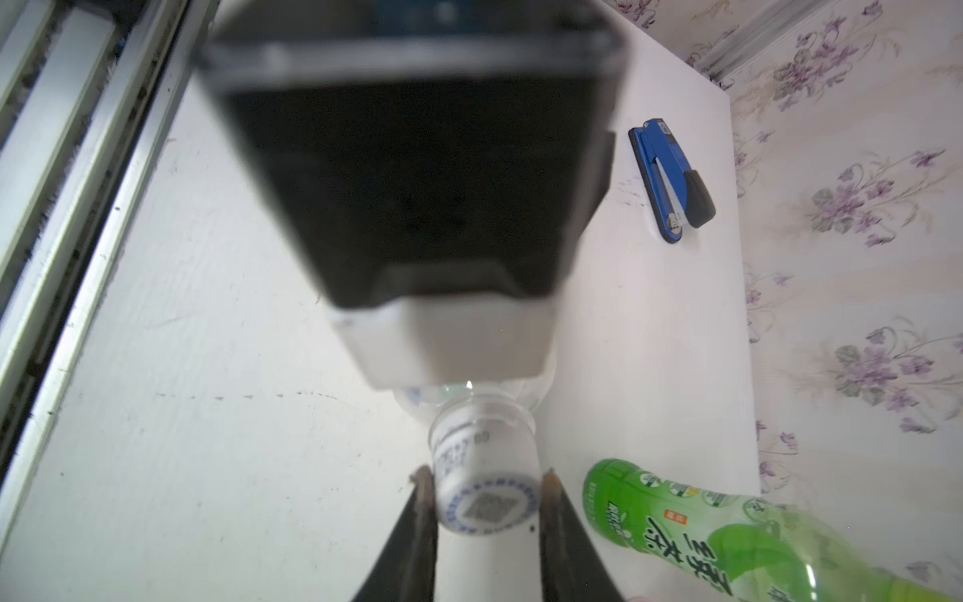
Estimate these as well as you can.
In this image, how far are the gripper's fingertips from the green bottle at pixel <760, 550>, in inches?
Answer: 8.5
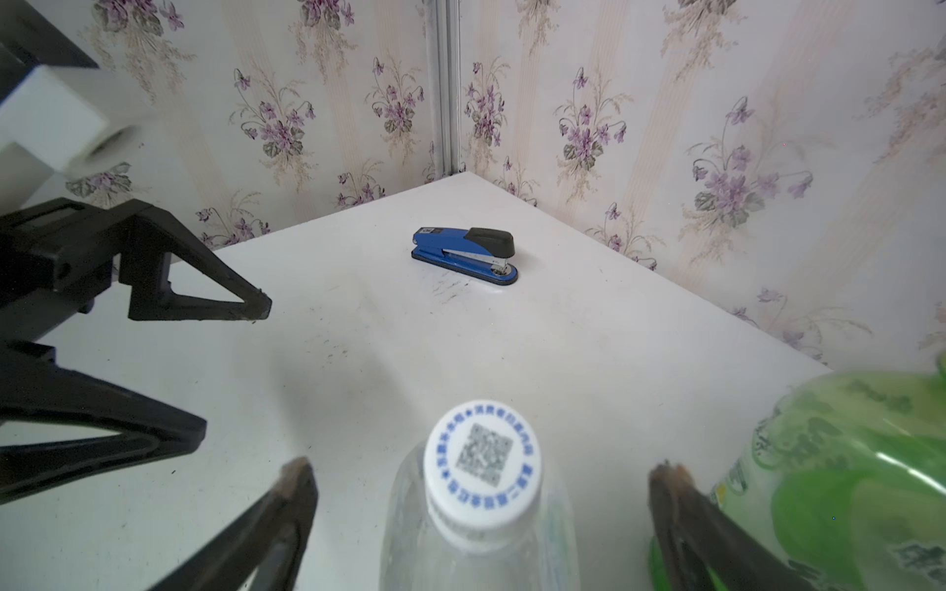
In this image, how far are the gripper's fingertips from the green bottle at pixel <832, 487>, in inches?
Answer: 4.8
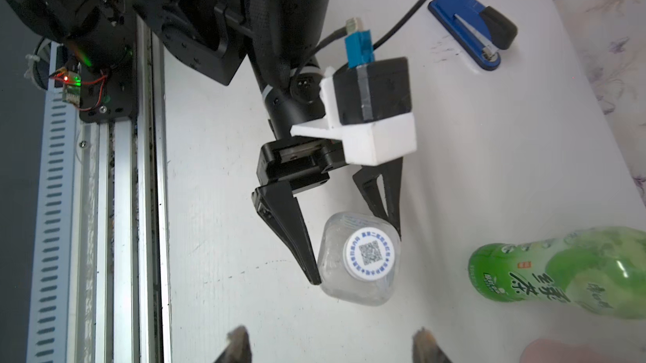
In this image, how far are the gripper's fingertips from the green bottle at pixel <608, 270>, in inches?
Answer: 9.2
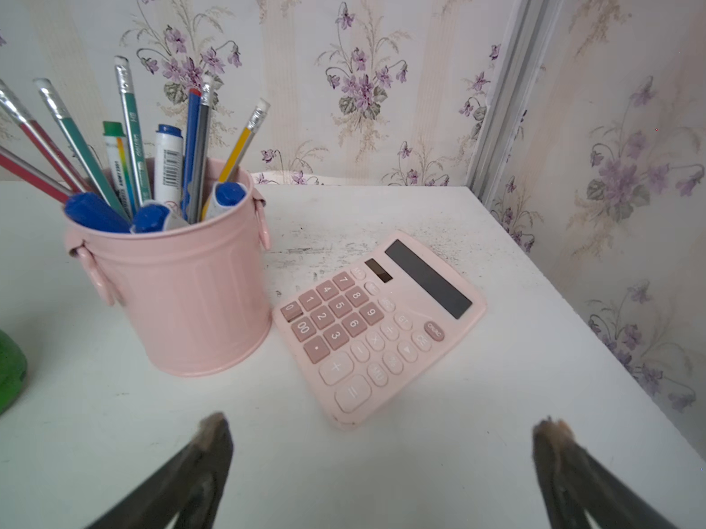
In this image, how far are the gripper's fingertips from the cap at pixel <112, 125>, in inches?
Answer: 9.0
